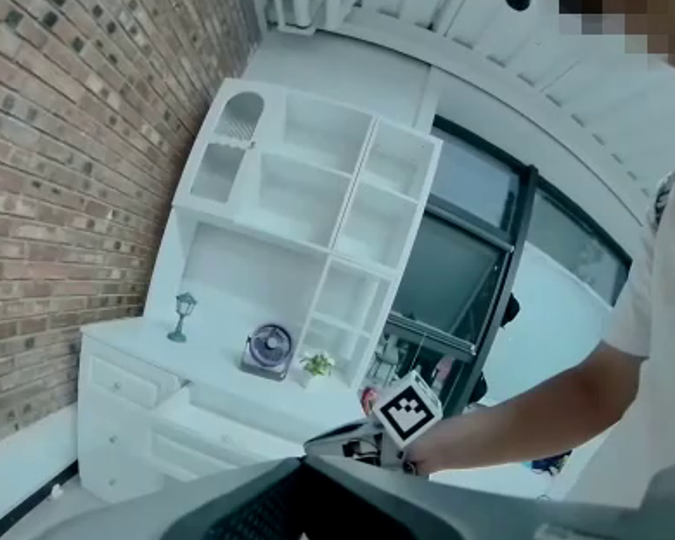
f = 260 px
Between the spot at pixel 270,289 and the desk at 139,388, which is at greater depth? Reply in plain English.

The spot at pixel 270,289.

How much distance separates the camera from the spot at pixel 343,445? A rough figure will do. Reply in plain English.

Depth: 294mm.

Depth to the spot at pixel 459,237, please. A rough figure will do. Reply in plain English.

Looks like 1830mm.

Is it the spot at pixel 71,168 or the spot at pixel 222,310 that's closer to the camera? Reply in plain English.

the spot at pixel 71,168

